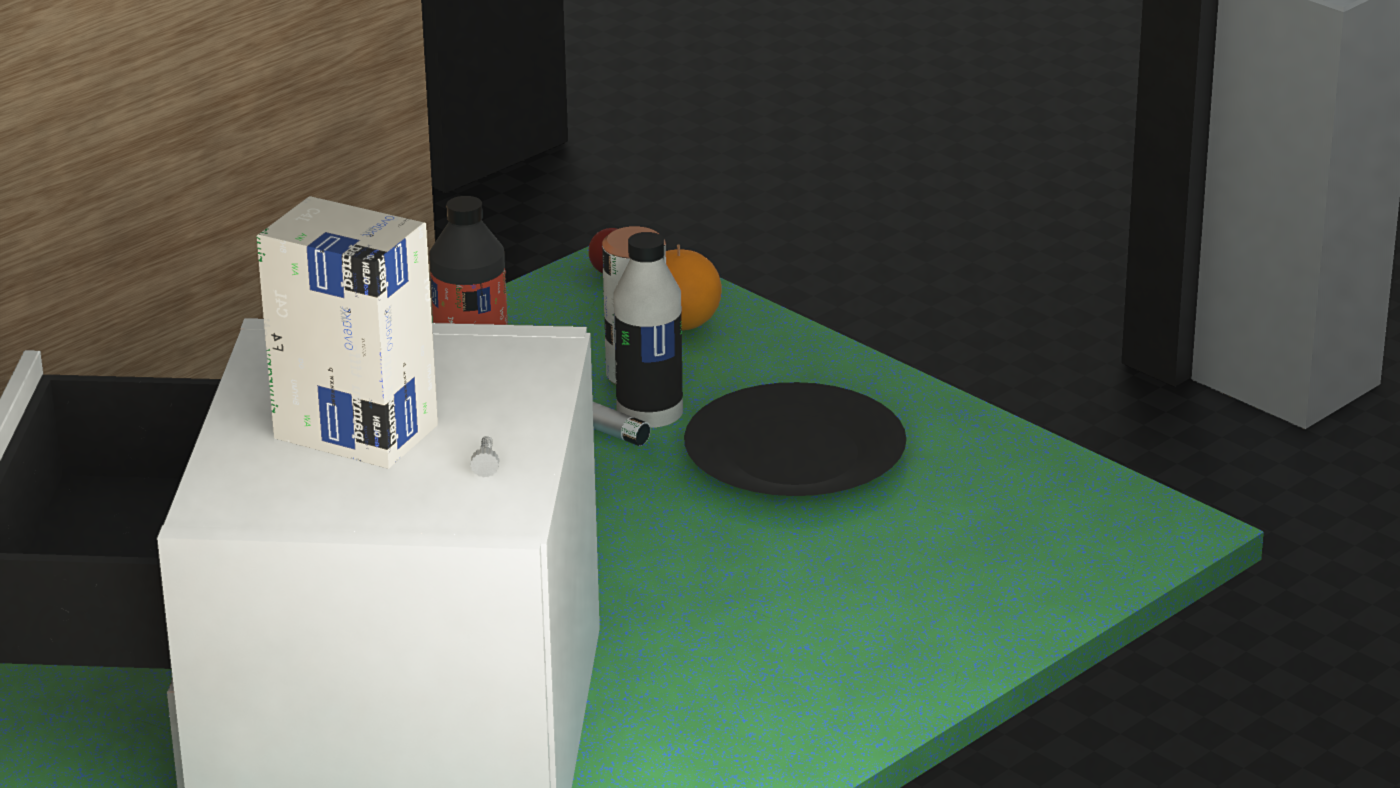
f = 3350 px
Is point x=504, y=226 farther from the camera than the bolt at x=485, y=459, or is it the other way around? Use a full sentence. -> Depth comparison of point x=504, y=226 and the bolt at x=485, y=459: the farther is point x=504, y=226.
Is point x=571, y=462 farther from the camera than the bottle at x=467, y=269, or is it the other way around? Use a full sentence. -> Depth comparison of point x=571, y=462 and the bottle at x=467, y=269: the farther is the bottle at x=467, y=269.
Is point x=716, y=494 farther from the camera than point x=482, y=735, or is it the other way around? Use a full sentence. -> Depth comparison of point x=716, y=494 and point x=482, y=735: the farther is point x=716, y=494.
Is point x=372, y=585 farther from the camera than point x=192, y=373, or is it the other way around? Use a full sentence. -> Depth comparison of point x=372, y=585 and point x=192, y=373: the farther is point x=192, y=373.
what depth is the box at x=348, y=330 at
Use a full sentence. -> Measured from the camera, the box at x=348, y=330 is 2.22 metres away.
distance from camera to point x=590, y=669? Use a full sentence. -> The range from the camera to point x=590, y=669 is 2.49 metres.
